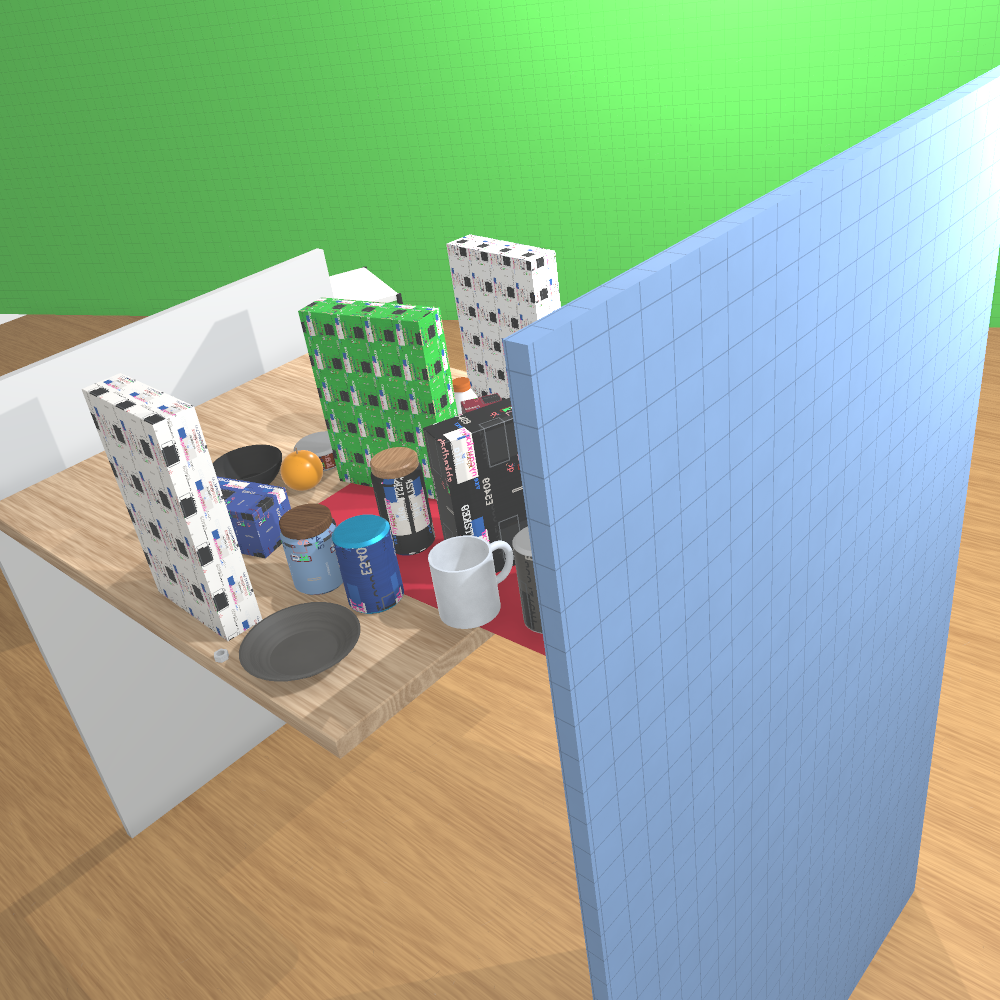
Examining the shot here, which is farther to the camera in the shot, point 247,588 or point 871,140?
point 247,588

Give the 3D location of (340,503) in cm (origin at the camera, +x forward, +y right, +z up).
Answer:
(153.8, -24.5, -0.5)

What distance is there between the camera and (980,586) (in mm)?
2427

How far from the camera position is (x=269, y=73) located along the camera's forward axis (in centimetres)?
409.7

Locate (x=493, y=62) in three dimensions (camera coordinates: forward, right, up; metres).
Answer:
(3.760, -0.024, 1.645)

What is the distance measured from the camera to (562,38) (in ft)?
11.908

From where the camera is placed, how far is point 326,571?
1318 millimetres

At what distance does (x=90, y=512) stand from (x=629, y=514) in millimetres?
1179

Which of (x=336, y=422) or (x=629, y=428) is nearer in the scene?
(x=629, y=428)

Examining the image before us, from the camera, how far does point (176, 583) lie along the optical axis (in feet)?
4.326

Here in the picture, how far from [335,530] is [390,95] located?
3175 mm

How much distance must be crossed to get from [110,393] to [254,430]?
596mm

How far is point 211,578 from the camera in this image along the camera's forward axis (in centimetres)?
123.0

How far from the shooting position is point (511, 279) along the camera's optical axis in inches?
60.76

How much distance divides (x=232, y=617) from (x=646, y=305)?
2.625 ft

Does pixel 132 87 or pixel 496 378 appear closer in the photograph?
pixel 496 378

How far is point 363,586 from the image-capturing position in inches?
49.57
